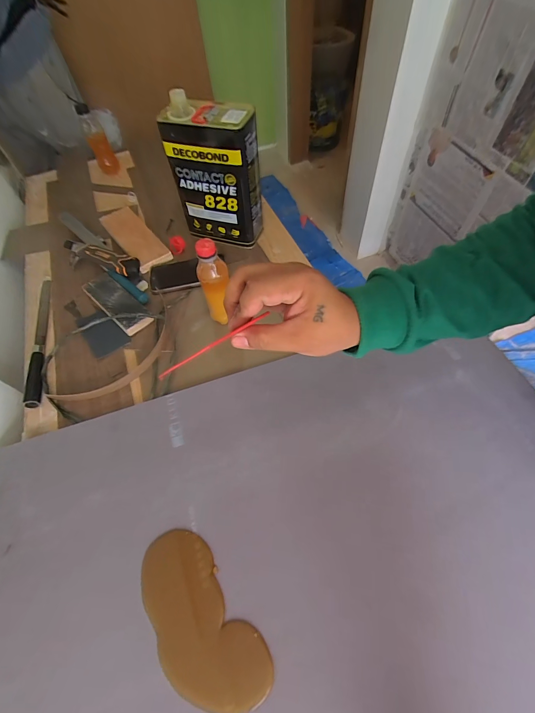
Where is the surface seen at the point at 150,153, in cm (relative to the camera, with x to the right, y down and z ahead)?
(-35.0, -60.9, 95.4)

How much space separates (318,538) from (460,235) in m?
1.04

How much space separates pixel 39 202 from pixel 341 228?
1.28 metres

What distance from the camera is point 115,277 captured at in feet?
2.23

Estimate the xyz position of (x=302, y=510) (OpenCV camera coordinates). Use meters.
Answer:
(0.050, 0.221, 0.457)

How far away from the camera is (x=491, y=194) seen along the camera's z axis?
0.90 m

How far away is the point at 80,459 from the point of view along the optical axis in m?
0.49

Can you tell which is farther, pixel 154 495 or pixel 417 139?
pixel 417 139

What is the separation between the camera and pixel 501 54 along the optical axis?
2.511 ft

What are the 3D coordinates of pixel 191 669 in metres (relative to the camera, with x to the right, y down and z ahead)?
(-0.085, 0.350, 0.356)

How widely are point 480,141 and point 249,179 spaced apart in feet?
2.32

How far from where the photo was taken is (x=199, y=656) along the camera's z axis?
362 mm

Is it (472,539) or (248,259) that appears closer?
(472,539)

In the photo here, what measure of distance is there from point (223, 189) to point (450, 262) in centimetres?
48.1

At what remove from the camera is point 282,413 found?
52.2cm

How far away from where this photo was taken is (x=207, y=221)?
2.310 ft

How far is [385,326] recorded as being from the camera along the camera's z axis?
28.9 cm

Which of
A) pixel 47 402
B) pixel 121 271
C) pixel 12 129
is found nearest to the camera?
pixel 47 402

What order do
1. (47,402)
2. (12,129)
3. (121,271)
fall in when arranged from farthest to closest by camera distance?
(12,129), (121,271), (47,402)

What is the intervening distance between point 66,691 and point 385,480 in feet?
1.49

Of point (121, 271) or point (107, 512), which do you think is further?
point (121, 271)

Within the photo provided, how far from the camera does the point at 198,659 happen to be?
361 millimetres

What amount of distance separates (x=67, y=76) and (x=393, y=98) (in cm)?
112.2
